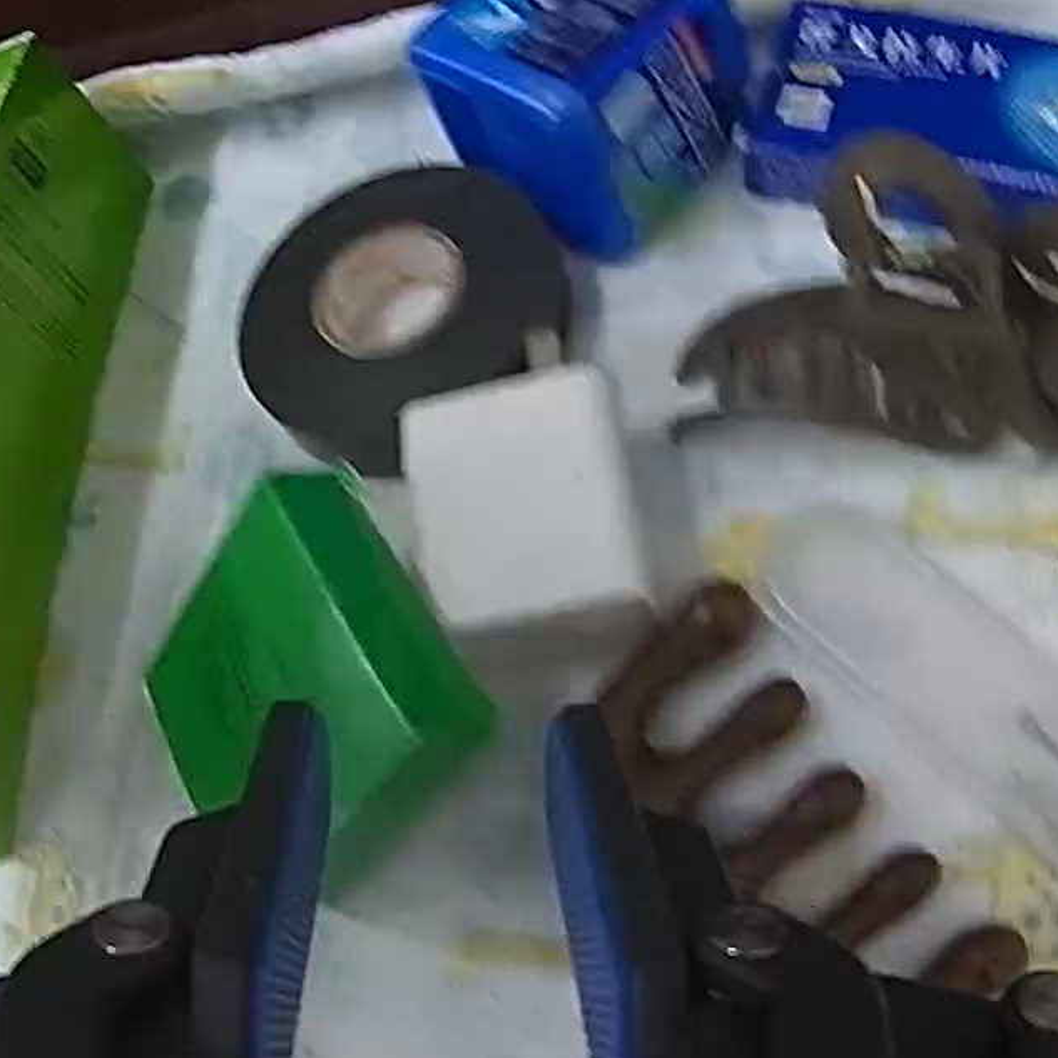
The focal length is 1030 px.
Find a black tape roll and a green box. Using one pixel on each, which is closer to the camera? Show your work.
Black tape roll: pixel (413, 284), depth ≈ 22.2 cm
Green box: pixel (301, 609), depth ≈ 16.5 cm
Comparison: 16.5 < 22.2
Closer: green box
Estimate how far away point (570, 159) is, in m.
0.198
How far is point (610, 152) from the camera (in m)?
0.198
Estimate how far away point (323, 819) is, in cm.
10.7
